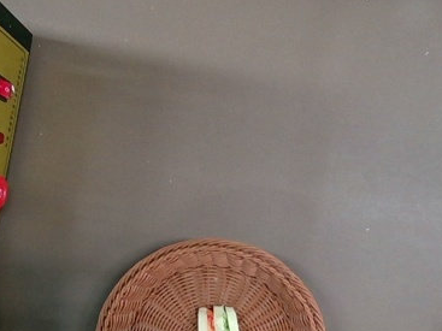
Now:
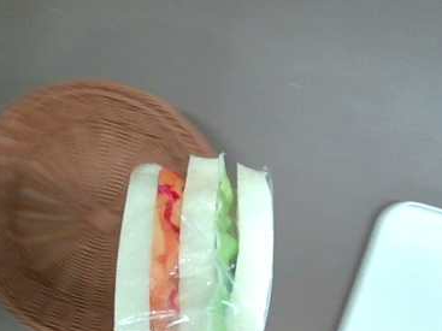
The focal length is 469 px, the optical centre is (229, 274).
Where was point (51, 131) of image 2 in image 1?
[168, 276]
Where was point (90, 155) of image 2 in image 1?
[201, 294]
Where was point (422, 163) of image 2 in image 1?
out of view
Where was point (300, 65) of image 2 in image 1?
[371, 214]
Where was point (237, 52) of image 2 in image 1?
[320, 206]
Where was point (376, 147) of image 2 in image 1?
[439, 275]
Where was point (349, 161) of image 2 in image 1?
[418, 288]
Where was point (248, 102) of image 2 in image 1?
[330, 245]
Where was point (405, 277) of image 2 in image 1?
out of view
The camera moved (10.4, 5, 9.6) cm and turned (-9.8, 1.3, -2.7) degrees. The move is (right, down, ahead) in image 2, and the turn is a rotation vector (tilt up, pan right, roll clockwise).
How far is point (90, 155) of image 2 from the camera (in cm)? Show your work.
Same point in image 1: (201, 294)
Lens distortion: small
Without the rotation = (201, 294) rotated by (9.8, -1.3, 2.7) degrees = (191, 212)
Parallax in x = 191 - 90 = 101 px
Pixels from centre = 191 - 229 = -38 px
Depth = (focal length × move right - pixels from centre × move ahead) / parallax = (469 × 10.4 - (-38) × 9.6) / 101 = (4877.6 - (-364.8)) / 101 = 5242.4 / 101 = 51.9 cm
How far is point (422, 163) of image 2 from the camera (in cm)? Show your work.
Same point in image 1: out of view, so can't triangulate
Depth by eye ≈ 52.8 cm
